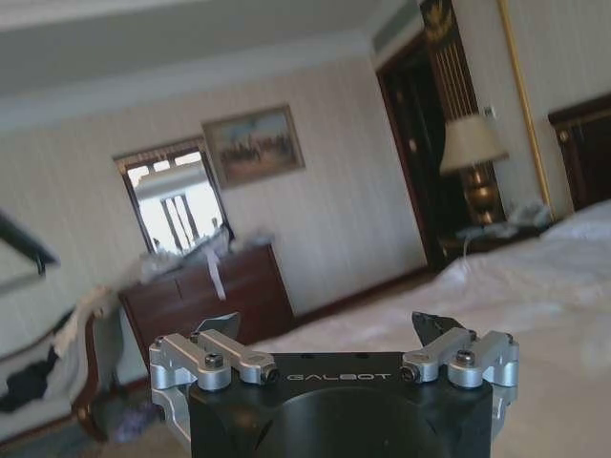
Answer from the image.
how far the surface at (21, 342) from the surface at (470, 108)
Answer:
3.87 m
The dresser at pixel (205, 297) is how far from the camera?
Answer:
2.86 m
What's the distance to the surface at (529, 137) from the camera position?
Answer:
2.33 m
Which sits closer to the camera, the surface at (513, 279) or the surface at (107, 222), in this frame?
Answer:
The surface at (513, 279)
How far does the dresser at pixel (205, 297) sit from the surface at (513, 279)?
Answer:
2.15 m
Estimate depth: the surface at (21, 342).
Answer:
2.96 m
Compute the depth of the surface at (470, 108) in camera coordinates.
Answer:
2.70 m
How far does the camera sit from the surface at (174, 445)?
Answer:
2.16 m
